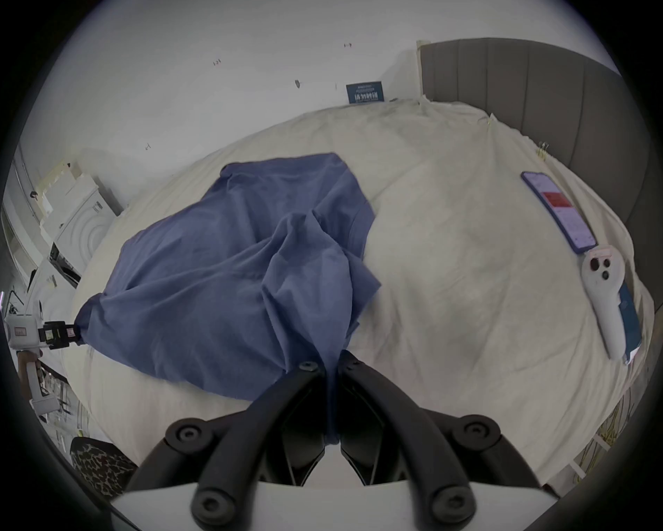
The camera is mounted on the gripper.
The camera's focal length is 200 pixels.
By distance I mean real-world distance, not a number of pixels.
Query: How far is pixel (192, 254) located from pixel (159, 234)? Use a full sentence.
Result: The direct distance between pixel (192, 254) and pixel (159, 234) works out to 0.188 metres.
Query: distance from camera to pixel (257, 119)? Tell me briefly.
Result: The camera's distance to pixel (257, 119) comes out to 0.782 metres.
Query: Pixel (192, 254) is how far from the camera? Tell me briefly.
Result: Looking through the camera, pixel (192, 254) is about 0.236 metres away.
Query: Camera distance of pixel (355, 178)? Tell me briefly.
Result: The camera sees pixel (355, 178) at a depth of 0.251 metres.
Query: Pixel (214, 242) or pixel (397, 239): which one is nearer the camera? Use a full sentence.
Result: The nearer to the camera, of pixel (214, 242) and pixel (397, 239), is pixel (397, 239).
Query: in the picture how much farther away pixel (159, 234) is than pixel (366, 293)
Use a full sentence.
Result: Behind pixel (366, 293), at a greater camera distance, sits pixel (159, 234), by 0.160 metres.
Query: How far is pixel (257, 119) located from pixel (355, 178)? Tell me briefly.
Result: The estimated distance from pixel (355, 178) to pixel (257, 119) is 0.913 metres.
